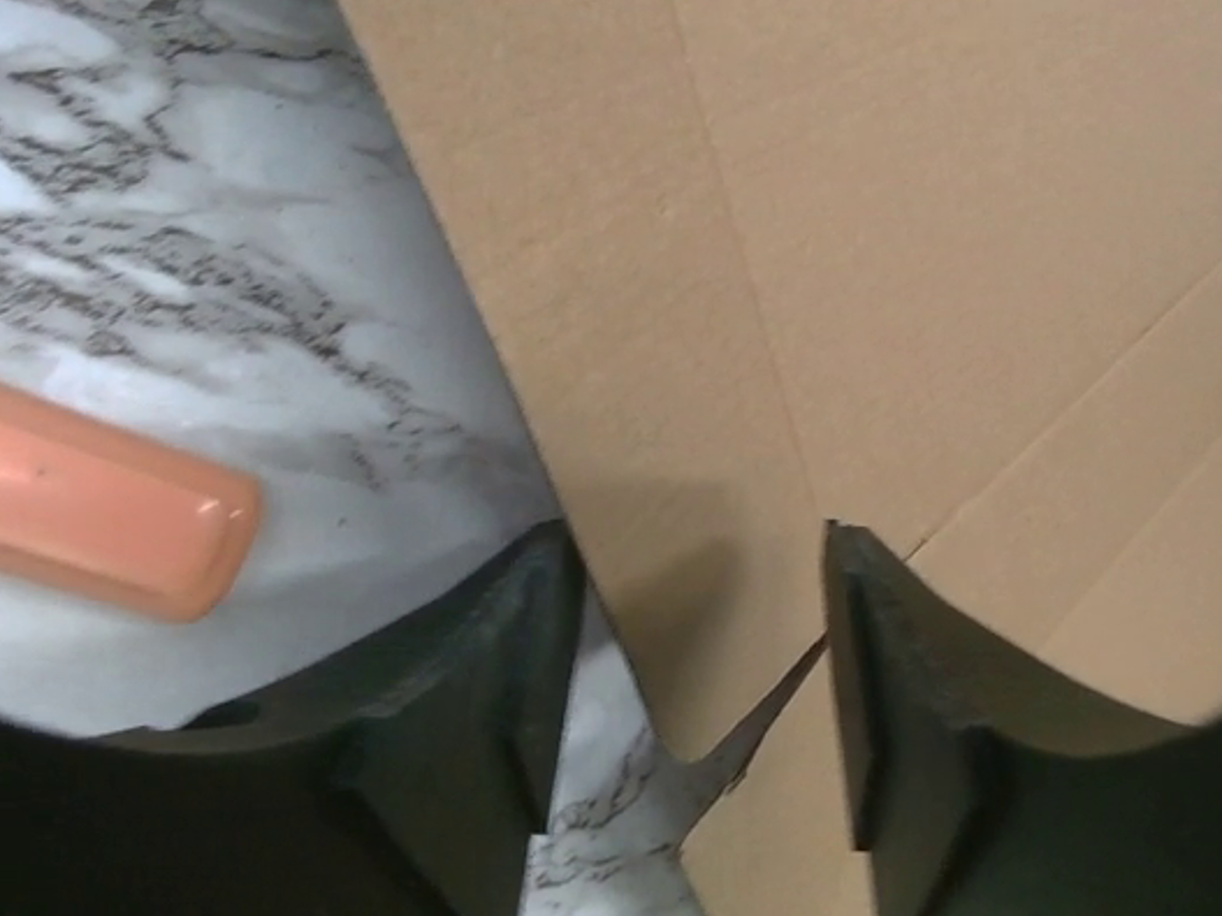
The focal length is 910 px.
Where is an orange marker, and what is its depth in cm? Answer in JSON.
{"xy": [119, 518], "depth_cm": 12.5}
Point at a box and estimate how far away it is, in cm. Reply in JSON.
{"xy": [882, 198], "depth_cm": 18.8}
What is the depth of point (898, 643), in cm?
9.4
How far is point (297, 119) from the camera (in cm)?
15.4
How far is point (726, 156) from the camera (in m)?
0.16
